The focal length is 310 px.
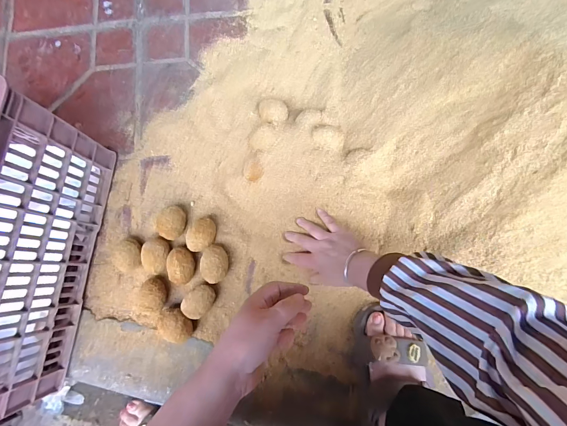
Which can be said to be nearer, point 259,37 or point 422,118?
point 422,118

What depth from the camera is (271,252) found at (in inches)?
22.70

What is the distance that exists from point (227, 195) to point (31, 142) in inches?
11.89

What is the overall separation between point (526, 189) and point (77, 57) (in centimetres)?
87.2

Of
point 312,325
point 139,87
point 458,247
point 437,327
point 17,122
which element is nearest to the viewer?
point 437,327

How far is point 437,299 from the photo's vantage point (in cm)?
32.3

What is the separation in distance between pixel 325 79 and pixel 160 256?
1.540 ft

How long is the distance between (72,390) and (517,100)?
0.960m

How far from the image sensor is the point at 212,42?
2.177 ft

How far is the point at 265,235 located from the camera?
0.587 m

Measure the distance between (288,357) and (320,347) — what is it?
0.059 metres

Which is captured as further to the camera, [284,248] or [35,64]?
[35,64]

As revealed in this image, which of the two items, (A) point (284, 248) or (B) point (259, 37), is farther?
(B) point (259, 37)

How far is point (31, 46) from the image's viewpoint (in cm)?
67.3

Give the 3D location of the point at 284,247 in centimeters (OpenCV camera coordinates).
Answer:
(0.2, 6.3, 57.4)

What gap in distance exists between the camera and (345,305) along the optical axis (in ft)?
1.815

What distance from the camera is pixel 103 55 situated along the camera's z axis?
26.25 inches

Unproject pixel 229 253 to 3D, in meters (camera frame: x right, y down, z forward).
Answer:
(-0.102, 0.076, 0.586)

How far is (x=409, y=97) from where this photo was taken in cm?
53.6

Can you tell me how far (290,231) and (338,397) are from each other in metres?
0.293

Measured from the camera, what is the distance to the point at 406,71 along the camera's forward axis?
54.9 cm

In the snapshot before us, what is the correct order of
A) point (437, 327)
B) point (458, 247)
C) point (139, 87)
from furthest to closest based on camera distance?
point (139, 87) → point (458, 247) → point (437, 327)

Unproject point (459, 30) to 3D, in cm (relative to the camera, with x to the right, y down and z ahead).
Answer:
(28.5, -29.6, 50.8)
